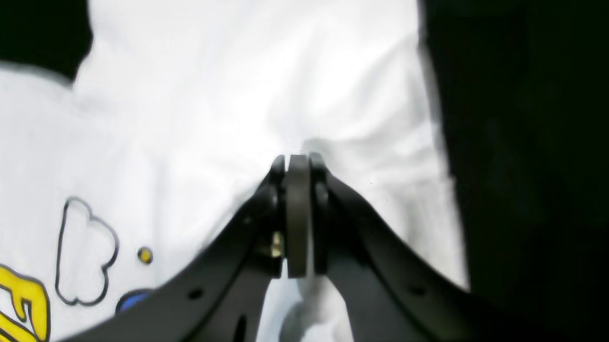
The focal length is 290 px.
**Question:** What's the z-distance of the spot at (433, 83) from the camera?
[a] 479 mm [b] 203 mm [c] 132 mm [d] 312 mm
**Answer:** c

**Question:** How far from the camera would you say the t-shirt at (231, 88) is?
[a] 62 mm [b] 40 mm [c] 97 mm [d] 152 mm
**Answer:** d

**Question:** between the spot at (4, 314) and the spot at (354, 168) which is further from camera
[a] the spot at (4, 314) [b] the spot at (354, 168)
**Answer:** a

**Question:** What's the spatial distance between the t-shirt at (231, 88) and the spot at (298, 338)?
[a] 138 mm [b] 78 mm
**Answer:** a

